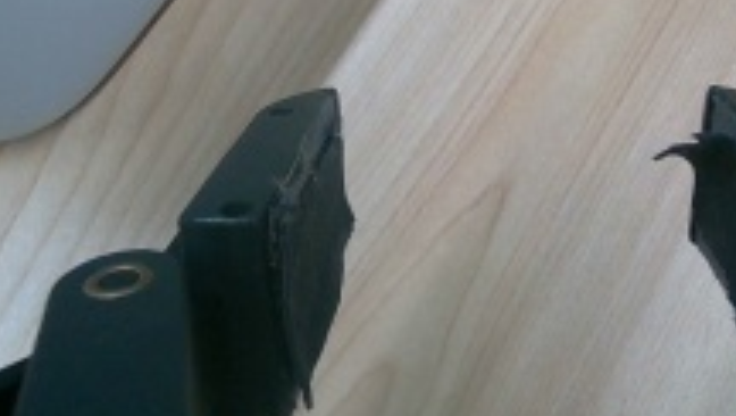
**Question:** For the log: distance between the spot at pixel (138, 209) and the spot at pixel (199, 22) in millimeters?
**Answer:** 49mm

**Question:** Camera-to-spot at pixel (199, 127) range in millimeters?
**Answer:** 183mm

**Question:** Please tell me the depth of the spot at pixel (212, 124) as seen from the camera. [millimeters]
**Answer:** 183mm

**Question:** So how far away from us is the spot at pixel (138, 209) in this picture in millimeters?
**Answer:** 180mm

